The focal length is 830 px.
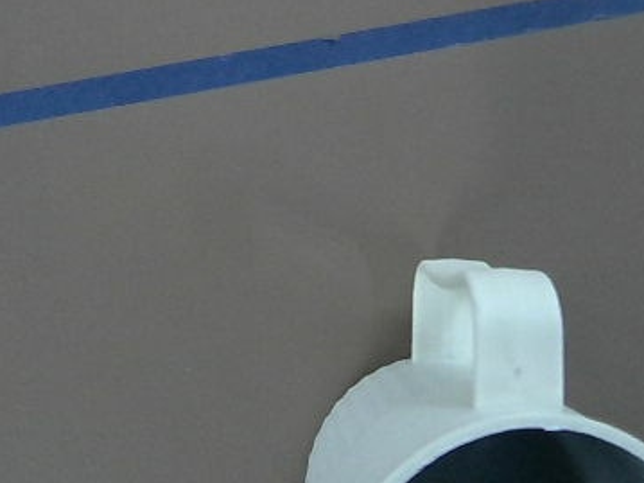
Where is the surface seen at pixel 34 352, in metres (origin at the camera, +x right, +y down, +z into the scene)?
(-0.085, 0.033, 0.250)

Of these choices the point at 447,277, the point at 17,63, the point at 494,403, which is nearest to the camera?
the point at 494,403

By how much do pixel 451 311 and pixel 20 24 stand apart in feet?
0.502

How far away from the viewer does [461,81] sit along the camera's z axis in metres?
0.256

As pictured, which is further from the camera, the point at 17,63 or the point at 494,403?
the point at 17,63

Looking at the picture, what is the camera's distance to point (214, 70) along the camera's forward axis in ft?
0.825

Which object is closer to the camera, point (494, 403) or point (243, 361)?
point (494, 403)

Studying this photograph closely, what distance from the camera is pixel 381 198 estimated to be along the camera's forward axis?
255 mm

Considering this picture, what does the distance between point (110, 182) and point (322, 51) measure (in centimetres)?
7.6

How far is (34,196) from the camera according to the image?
0.249 meters

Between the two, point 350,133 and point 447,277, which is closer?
point 447,277

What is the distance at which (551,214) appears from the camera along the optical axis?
259 millimetres

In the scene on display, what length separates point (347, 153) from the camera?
0.255 m

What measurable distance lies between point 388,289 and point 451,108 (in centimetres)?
5.9

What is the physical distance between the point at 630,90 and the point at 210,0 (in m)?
0.134

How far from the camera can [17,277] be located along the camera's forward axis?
0.818ft

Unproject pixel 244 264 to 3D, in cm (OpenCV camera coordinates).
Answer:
(-2.3, 0.7, 25.3)

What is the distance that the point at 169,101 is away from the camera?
0.251 meters

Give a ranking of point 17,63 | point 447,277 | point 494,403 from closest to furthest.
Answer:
point 494,403
point 447,277
point 17,63

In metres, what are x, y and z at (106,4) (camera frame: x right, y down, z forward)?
(-0.066, -0.072, 0.249)

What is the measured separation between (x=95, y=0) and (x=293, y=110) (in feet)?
0.226

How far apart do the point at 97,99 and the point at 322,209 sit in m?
0.076

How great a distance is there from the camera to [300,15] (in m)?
0.253
